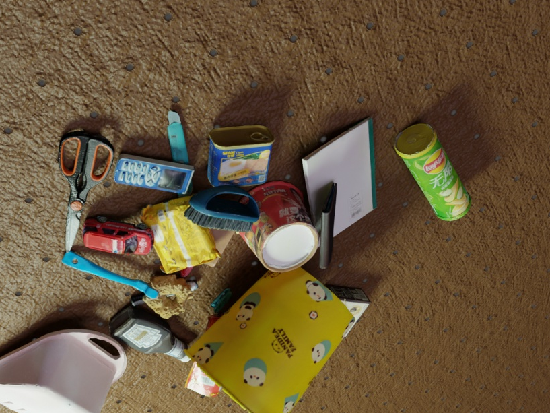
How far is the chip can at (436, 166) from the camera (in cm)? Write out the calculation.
Opposite edges: (406, 128), (463, 216)
Actual size across the view ≈ 19.3 cm
Apparent size = √((463 − 406)² + (216 − 128)²) = 105 px
Focal length ≈ 620 px
Distance = focal length × actual size / apparent size = 620 × 19.3 / 105 = 114.0 cm
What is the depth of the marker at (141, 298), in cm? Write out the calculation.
Opposite edges: (130, 300), (198, 283)
Actual size across the view ≈ 13.2 cm
Apparent size = √((198 − 130)² + (300 − 283)²) = 70 px
Distance = focal length × actual size / apparent size = 620 × 13.2 / 70 = 116.9 cm
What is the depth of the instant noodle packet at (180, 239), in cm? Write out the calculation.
Opposite edges: (167, 201), (193, 267)
Actual size across the view ≈ 12.0 cm
Apparent size = √((193 − 167)² + (267 − 201)²) = 71 px
Distance = focal length × actual size / apparent size = 620 × 12.0 / 71 = 104.8 cm
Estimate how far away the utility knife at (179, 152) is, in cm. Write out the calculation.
Opposite edges: (171, 110), (187, 193)
Actual size across the view ≈ 13.6 cm
Apparent size = √((187 − 171)² + (193 − 110)²) = 85 px
Distance = focal length × actual size / apparent size = 620 × 13.6 / 85 = 99.2 cm
